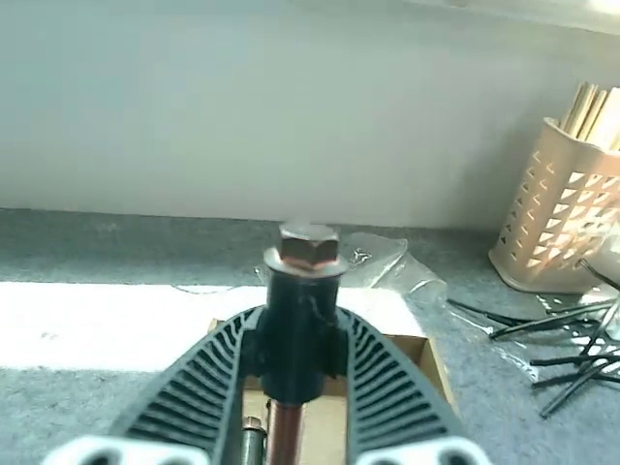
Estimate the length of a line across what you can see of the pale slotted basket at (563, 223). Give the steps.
Actual size ≈ 15.6 cm
Edges: (531, 292), (593, 144)
Apparent size = √((593 - 531)² + (292 - 144)²) = 160 px
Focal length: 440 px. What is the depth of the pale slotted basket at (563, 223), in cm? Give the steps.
Depth = focal length × actual size / apparent size = 440 × 15.6 / 160 = 42.9 cm
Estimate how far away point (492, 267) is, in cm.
47.7
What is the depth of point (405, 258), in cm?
40.5
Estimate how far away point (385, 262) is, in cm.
40.4
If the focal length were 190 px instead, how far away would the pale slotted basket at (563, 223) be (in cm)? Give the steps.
Depth = focal length × actual size / apparent size = 190 × 15.6 / 160 = 18.5 cm
